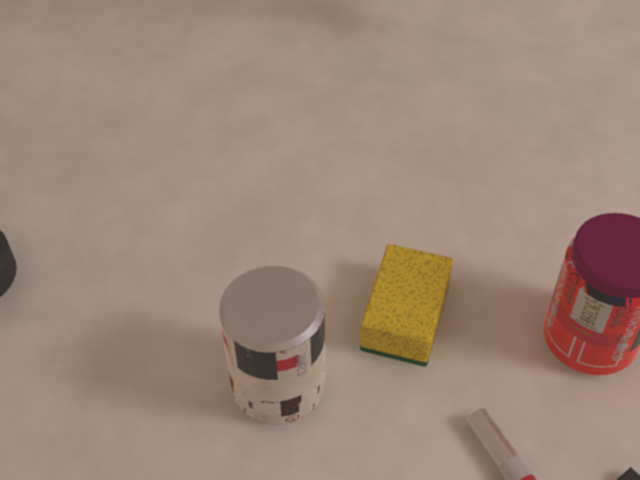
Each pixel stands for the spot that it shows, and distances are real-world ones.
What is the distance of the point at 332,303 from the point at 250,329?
0.522 ft

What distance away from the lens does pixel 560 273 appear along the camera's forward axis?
0.71 m

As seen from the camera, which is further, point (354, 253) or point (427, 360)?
point (354, 253)

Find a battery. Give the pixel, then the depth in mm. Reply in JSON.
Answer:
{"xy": [498, 446], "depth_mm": 685}

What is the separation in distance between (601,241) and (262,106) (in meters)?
0.40

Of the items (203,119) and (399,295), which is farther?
(203,119)

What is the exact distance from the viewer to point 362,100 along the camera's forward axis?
37.32 inches

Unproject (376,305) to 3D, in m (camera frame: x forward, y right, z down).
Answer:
(0.740, 0.045, 0.052)

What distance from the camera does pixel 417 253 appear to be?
30.41 inches

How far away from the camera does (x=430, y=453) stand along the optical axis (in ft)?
2.30

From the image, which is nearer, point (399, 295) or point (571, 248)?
point (571, 248)

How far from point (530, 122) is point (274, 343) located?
420 mm

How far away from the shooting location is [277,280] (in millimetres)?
667

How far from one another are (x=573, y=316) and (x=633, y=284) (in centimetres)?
6.1

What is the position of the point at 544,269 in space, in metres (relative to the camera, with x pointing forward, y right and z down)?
(0.810, 0.194, 0.025)

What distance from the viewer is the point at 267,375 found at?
658 mm

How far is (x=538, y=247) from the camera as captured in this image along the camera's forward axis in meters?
0.82

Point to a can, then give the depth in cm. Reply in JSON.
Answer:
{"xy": [274, 343], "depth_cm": 63.4}

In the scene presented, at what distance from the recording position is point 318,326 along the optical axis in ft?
2.12
